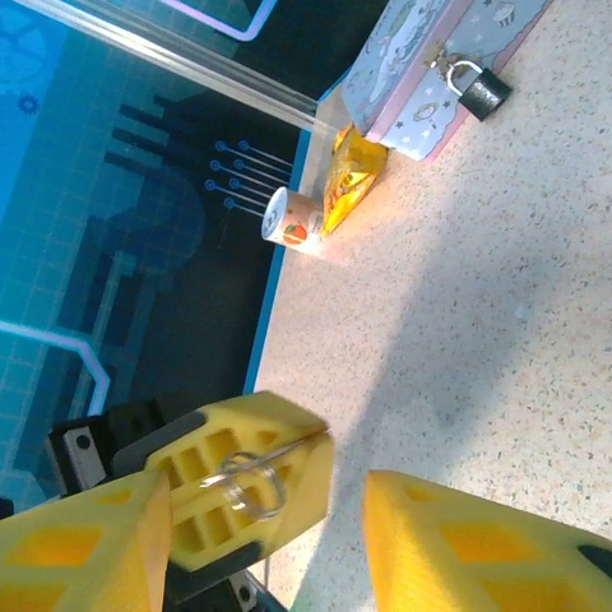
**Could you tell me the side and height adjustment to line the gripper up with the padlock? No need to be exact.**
right: 18 centimeters; up: 5 centimeters

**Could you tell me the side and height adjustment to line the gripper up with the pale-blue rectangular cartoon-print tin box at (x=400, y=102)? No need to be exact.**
right: 12 centimeters; up: 4 centimeters

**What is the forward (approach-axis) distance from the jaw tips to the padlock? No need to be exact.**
37 centimeters

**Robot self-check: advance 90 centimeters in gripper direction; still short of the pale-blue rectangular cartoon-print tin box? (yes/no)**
no

